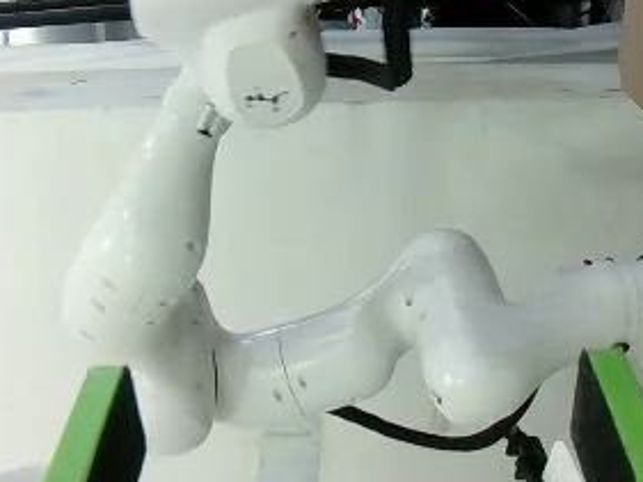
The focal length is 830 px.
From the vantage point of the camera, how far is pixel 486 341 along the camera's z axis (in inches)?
31.62

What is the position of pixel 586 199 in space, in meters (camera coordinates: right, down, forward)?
(0.663, -0.094, 2.009)

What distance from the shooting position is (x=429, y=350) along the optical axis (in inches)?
33.12

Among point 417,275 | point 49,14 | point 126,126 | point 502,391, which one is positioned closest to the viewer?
point 502,391

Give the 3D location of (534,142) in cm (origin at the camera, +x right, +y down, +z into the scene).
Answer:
(50.5, -22.8, 192.0)

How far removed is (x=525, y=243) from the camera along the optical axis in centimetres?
204.7

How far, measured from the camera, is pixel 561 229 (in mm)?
2039

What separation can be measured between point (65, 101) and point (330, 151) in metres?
0.633

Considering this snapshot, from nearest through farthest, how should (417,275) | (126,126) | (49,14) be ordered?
1. (417,275)
2. (126,126)
3. (49,14)

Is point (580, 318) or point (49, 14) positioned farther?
point (49, 14)

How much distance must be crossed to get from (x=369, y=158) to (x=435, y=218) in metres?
0.231

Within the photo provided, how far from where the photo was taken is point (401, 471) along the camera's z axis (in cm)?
240.6

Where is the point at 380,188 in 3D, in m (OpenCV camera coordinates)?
(0.139, -0.122, 1.940)

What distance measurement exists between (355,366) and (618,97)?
4.296 ft

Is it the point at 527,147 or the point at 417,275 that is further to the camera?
the point at 527,147

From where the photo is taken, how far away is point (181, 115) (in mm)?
644

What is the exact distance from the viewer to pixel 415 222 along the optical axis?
6.538 feet

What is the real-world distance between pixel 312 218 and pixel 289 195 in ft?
0.270

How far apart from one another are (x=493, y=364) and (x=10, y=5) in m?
1.705

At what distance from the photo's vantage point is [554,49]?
2.191 meters

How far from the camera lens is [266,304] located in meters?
2.074

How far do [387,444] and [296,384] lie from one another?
1556 mm
